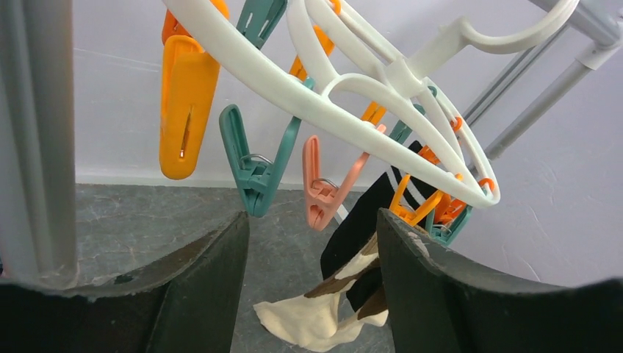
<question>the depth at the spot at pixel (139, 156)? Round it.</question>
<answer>~23 inches.</answer>
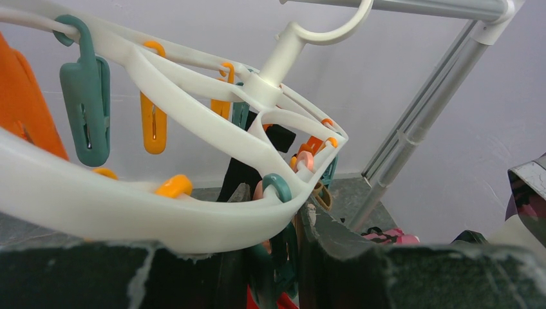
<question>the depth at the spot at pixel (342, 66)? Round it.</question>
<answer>~24 inches.</answer>
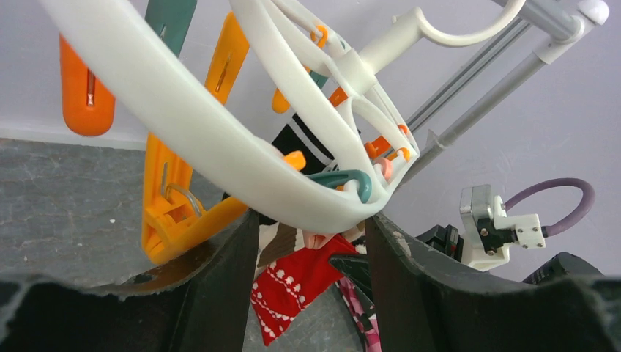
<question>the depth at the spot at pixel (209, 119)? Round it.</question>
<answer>~3 inches.</answer>
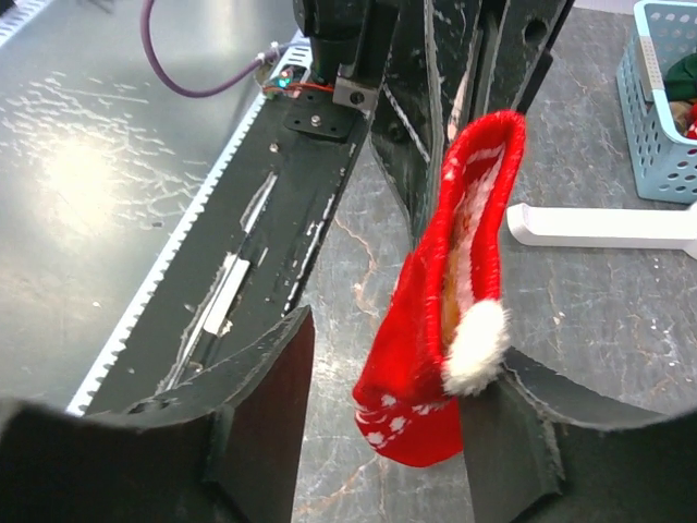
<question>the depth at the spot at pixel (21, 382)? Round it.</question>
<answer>~15 inches.</answer>
